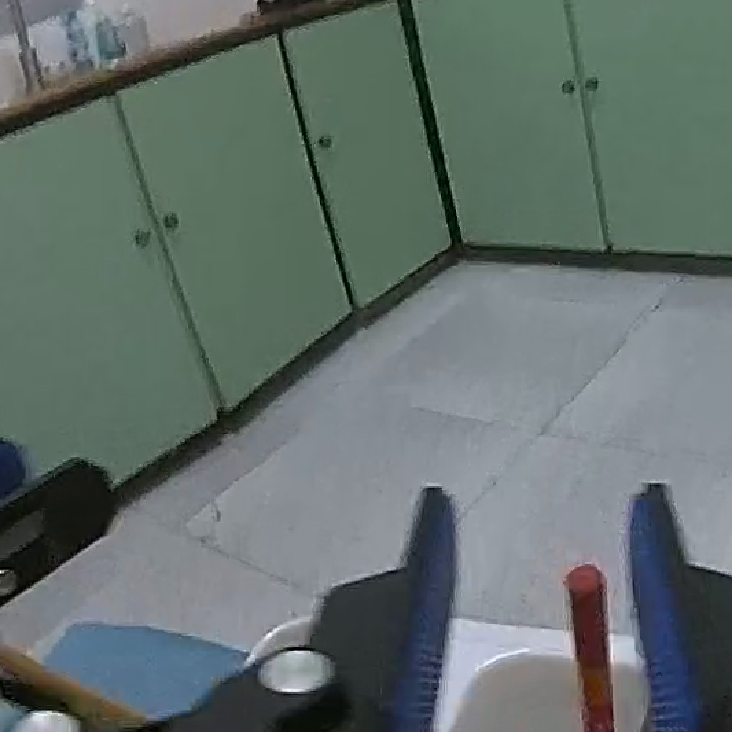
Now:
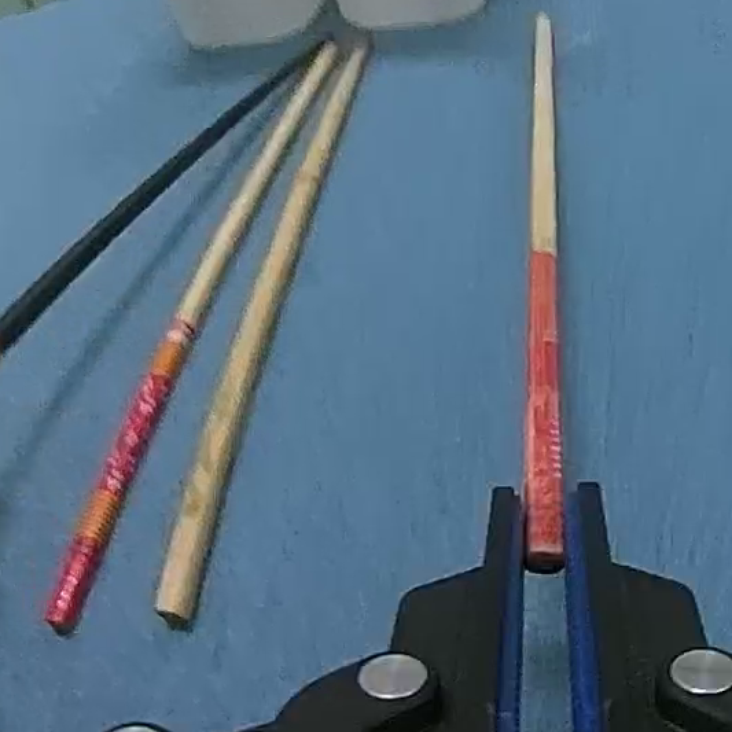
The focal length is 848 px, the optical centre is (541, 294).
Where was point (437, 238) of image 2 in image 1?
out of view
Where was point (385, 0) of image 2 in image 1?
out of view
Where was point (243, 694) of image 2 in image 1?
out of view
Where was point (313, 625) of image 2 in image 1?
out of view
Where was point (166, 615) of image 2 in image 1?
out of view
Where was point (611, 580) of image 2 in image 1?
on the gripper
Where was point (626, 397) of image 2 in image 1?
out of view
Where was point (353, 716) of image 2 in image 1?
on the gripper
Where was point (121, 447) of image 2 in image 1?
out of view
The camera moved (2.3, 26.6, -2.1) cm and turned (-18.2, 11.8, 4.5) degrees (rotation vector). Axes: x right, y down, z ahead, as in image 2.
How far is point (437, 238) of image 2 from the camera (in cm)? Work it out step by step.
Match in image 1: out of view, so can't triangulate
Depth by eye ≈ 22.7 cm
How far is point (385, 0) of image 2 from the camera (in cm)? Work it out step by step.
Match in image 1: out of view, so can't triangulate
Depth by eye ≈ 31.5 cm
